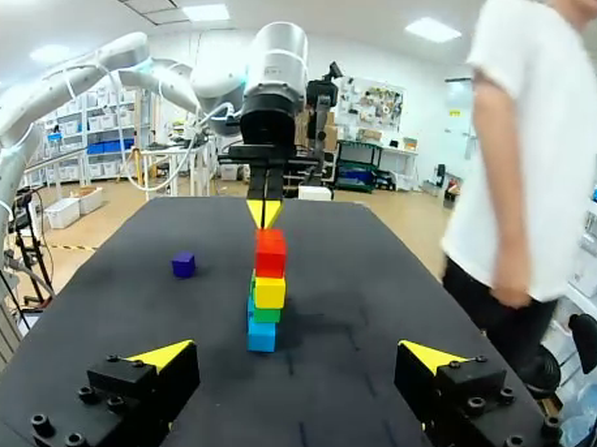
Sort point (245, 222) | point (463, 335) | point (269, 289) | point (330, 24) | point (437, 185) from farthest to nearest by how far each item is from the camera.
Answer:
point (437, 185)
point (330, 24)
point (245, 222)
point (463, 335)
point (269, 289)

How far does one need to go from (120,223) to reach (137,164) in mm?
1666

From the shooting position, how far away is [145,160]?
209.6 cm

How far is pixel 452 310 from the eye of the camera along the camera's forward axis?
0.388m

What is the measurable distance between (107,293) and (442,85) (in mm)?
5608

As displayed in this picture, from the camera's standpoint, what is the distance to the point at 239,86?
395 mm

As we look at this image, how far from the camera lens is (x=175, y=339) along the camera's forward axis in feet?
0.953

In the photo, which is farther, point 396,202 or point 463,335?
point 396,202

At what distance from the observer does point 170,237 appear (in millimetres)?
545

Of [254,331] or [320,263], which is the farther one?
[320,263]

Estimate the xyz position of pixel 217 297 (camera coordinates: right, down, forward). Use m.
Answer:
(-0.120, 0.107, 0.381)

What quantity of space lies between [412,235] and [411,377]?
112.60 inches

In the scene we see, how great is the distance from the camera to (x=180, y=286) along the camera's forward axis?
1.294ft

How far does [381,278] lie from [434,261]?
2022 mm

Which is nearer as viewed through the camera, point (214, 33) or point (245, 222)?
point (245, 222)

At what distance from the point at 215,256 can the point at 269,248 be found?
246 millimetres

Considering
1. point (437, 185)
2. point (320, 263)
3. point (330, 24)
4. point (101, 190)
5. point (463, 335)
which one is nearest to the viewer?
point (463, 335)

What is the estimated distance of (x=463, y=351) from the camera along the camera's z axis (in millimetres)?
300

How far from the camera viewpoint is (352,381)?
0.260 meters

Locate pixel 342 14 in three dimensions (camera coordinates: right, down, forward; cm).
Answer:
(57.5, -296.6, 302.6)

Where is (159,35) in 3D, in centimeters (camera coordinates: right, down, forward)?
(-234.3, -324.5, 342.5)

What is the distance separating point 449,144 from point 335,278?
16.257 feet

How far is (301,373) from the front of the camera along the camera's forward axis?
268mm
